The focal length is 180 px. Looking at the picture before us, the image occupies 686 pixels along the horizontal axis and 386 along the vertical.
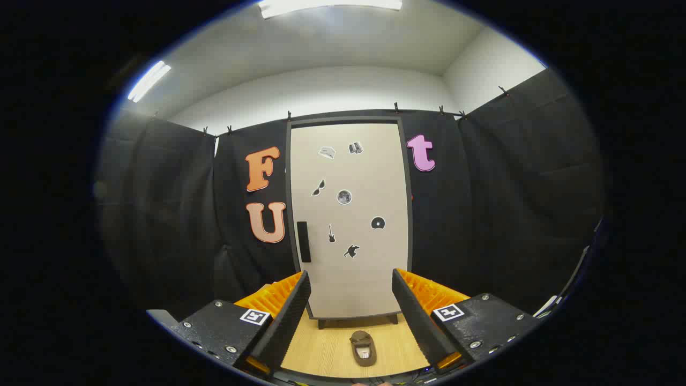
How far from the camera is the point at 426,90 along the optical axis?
1132mm

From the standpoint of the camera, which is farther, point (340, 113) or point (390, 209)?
point (340, 113)

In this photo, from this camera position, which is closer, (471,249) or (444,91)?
(471,249)

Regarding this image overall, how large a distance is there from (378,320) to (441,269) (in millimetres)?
620

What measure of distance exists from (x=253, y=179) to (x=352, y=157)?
2.729ft

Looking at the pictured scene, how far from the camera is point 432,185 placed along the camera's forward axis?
3.267ft

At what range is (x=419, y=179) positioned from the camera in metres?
1.003

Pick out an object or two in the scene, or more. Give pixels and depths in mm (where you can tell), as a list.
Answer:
- wooden floor [327, 348]
- tall shoe cabinet [351, 214]: 483 mm
- dark vertical handle [304, 242]: 461 mm
- single brown shoe [363, 348]

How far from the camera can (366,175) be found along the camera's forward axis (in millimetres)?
485

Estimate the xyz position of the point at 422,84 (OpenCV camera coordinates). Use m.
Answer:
(0.669, -1.196, 1.140)

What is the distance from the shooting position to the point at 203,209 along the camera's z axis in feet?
2.870

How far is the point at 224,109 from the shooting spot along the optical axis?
112.5 cm

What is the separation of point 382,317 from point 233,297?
983 mm

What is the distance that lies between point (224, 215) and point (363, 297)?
105.7cm

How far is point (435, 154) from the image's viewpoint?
1.003 meters

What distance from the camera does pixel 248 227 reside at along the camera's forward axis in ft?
3.310

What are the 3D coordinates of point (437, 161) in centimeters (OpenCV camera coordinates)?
(57.2, -28.6, 100.1)
